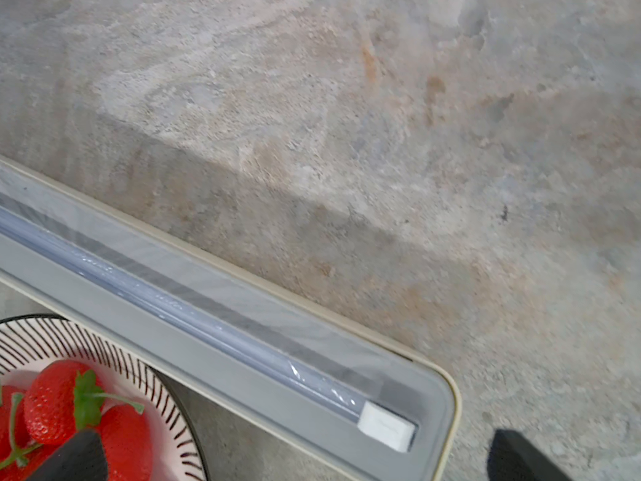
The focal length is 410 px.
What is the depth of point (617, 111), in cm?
23.6
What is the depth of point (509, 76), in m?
0.25
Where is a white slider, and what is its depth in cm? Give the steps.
Pixel: (387, 425)
Endpoints: (360, 414), (411, 440)
Size in pixels = sqrt((411 - 360)^2 + (440 - 414)^2) = 57 px
Physical size: about 2.1 cm
Depth = focal length * physical size / size in pixels = 410 * 2.1 / 57 = 15.1 cm
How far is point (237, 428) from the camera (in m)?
0.23
